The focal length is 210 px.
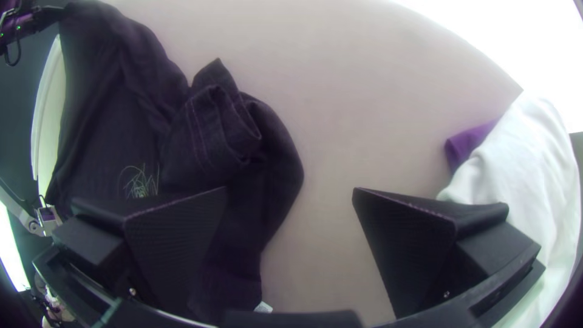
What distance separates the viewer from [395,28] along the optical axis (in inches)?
6.57

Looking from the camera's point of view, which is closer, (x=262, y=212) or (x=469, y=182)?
(x=469, y=182)

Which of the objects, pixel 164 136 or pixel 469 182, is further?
pixel 164 136

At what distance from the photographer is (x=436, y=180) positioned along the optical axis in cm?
15.2

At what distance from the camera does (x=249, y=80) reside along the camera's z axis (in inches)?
7.14

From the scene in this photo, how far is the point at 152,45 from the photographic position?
18.7cm

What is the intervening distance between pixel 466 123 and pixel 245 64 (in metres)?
0.222

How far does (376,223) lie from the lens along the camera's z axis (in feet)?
0.275

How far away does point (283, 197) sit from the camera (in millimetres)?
153

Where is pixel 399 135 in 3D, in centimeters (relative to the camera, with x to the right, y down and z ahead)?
(9.1, -0.3, 16.1)

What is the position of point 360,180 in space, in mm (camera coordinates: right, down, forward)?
(56, 34, 163)

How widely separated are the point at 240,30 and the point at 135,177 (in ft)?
0.668

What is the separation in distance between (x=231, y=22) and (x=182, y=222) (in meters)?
0.199

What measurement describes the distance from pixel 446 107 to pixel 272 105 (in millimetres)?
162

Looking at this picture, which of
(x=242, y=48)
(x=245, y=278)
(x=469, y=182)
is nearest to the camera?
(x=469, y=182)

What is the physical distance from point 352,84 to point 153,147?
0.204 m

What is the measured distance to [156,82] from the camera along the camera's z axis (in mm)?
180

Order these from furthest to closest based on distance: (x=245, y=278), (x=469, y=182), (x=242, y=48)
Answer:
(x=242, y=48) > (x=245, y=278) > (x=469, y=182)

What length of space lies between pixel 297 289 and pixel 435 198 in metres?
0.154

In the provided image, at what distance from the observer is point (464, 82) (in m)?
0.153

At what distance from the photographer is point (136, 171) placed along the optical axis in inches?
7.46

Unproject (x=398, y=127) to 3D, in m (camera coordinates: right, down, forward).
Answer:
(0.090, -0.010, 0.161)

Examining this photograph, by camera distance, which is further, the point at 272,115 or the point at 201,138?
the point at 272,115
